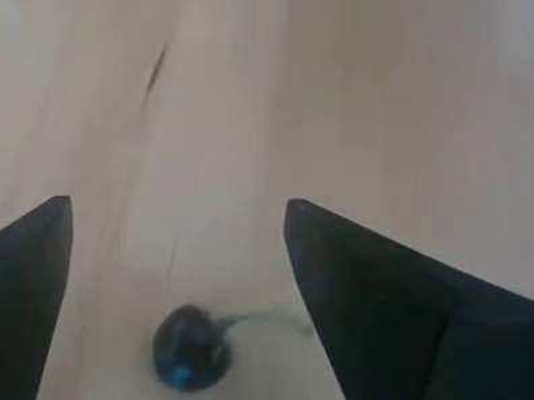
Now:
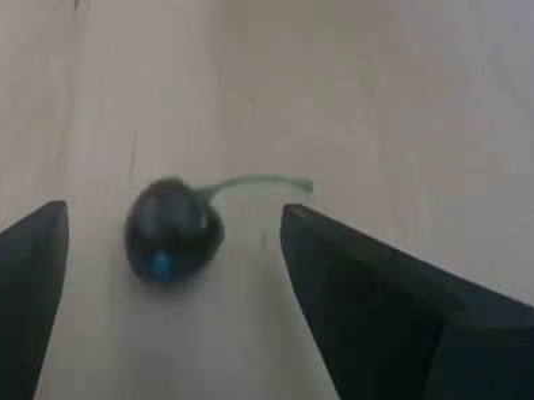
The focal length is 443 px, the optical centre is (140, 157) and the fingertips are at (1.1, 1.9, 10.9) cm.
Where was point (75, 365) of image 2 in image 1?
out of view
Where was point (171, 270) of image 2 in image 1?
[184, 383]
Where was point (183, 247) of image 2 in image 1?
[200, 365]
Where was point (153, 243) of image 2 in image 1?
[175, 360]
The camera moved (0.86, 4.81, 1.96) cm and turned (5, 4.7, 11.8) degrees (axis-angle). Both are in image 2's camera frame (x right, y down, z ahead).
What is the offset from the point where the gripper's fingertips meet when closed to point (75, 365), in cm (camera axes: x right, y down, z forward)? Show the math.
Same point in image 1: out of view, so can't triangulate
Depth by eye ≈ 10.8 cm
Right of the camera = (x − centre x) × depth ÷ focal length = (75 − 140) × 10.8 ÷ 443 = -1.6 cm
Down from the camera = (y − centre y) × depth ÷ focal length = (365 − 157) × 10.8 ÷ 443 = 5.1 cm
Offset = (right, down, depth) − fingertips = (-1.6, 5.1, 10.8) − (1.1, 1.9, 10.9) = (-2.7, 3.2, -0.1) cm
Would the fingertips close on that exact spot? no
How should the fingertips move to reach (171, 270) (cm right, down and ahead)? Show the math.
Same point in image 1: (184, 383)
Lens distortion: small
With the camera's turn undone = (184, 383) rotated by (-5, -4.7, -11.8) degrees = (200, 421)
Parallax in y = 421 − 270 = 151 px
Pixels from centre = 421 − 157 = 264 px
Depth = (focal length × move down − pixels from centre × move ahead) ÷ parallax = (443 × 4.81 − 264 × 1.96) ÷ 151 = (2130.83 − 517.44) ÷ 151 = 1613.39 ÷ 151 = 10.7 cm
Right of the camera = (x − centre x) × depth ÷ focal length = (171 − 140) × 10.7 ÷ 443 = 0.7 cm
Down from the camera = (y − centre y) × depth ÷ focal length = (270 − 157) × 10.7 ÷ 443 = 2.7 cm
Offset = (right, down, depth) − fingertips = (0.7, 2.7, 10.7) − (1.1, 1.9, 10.9) = (-0.4, 0.8, -0.2) cm
Would the fingertips close on that exact spot? yes
